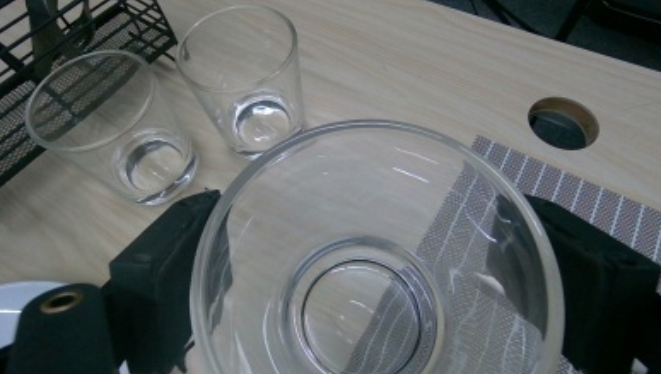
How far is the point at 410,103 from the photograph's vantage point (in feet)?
0.979

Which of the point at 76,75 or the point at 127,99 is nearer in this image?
the point at 76,75

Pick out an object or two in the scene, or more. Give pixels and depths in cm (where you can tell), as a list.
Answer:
- clear drinking glass (306,193)
- striped mat (595,212): 24.7 cm

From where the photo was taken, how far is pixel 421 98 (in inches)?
11.83

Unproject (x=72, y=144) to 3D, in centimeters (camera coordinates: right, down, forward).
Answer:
(-16.2, -2.7, 22.9)

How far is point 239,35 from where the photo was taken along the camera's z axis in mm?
249

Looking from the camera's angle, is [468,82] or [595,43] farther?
[595,43]

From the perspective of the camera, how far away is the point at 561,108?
293 mm

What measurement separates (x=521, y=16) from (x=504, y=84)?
1161 millimetres

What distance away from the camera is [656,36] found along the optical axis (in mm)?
672

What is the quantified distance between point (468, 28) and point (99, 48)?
317mm

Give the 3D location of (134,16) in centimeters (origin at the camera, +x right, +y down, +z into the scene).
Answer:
(-17.2, -15.0, 32.0)

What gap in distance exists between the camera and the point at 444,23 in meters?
0.340

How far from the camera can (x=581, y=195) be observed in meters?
0.253

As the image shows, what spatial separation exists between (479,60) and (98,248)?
0.331 metres

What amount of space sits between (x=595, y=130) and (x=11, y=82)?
436 mm

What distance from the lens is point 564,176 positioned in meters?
0.260

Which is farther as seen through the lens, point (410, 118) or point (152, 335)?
point (410, 118)
